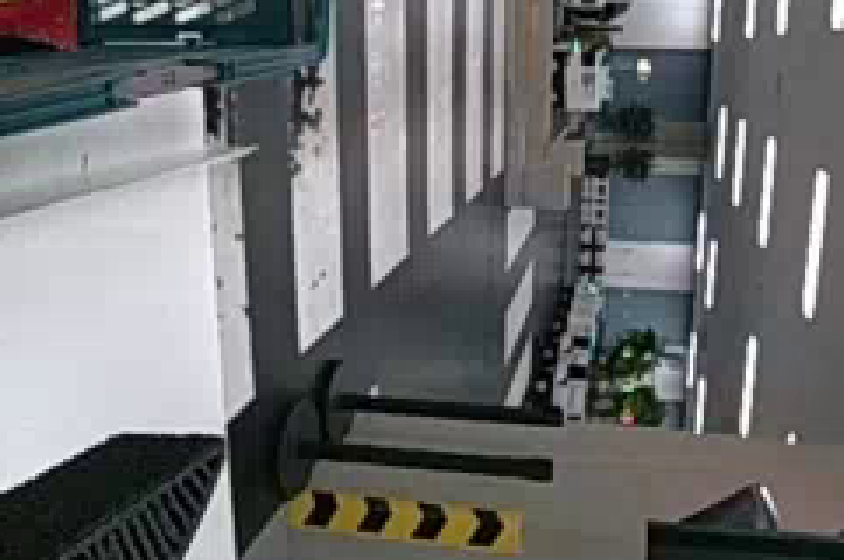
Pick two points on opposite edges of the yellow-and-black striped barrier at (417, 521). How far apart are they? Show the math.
Real span ≈ 77.7 cm
Edge pixels: (291, 507), (521, 534)
Apparent span = √((521 - 291)² + (534 - 507)²) = 232 px
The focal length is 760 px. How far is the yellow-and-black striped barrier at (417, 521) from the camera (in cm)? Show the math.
Depth = focal length × real span / apparent span = 760 × 77.7 / 232 = 254.5 cm
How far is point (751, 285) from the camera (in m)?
8.935
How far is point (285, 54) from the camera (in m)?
0.398
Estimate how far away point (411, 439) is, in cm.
311.5
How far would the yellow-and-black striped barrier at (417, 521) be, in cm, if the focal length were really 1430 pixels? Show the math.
Depth = focal length × real span / apparent span = 1430 × 77.7 / 232 = 478.9 cm
